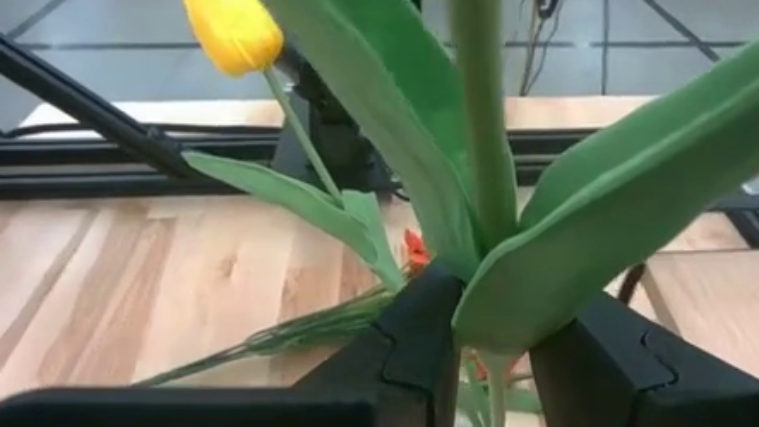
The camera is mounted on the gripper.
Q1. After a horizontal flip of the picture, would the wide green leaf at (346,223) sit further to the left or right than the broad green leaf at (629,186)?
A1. right

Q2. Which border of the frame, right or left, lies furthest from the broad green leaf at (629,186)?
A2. left

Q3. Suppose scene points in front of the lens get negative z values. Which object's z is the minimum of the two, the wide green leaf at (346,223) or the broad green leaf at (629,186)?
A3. the wide green leaf

